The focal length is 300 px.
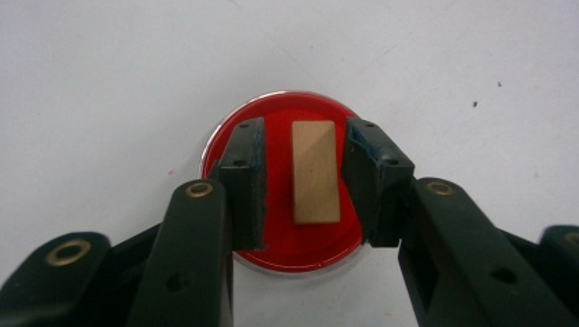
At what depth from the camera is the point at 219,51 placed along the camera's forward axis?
0.153m

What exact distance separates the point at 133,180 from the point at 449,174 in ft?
0.486

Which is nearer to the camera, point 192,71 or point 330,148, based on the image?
point 330,148

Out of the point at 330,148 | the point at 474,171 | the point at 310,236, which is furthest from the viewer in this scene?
the point at 474,171

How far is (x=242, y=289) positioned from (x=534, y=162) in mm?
149

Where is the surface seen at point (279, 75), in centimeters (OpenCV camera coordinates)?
(-0.5, -4.5, 15.1)

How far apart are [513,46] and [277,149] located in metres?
0.138

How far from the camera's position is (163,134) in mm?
143

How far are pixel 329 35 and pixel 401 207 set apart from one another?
0.373ft

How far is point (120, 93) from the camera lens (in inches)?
5.80

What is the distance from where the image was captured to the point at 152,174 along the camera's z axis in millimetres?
139

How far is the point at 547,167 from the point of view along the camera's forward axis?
143 mm

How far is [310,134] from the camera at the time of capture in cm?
10.2

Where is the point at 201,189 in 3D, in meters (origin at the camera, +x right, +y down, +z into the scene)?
(-0.021, 0.006, 0.070)

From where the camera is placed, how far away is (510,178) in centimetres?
14.2

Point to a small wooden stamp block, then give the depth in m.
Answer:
[314, 171], 0.100 m

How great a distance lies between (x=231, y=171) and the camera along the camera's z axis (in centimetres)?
7.2

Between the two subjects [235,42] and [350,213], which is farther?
[235,42]
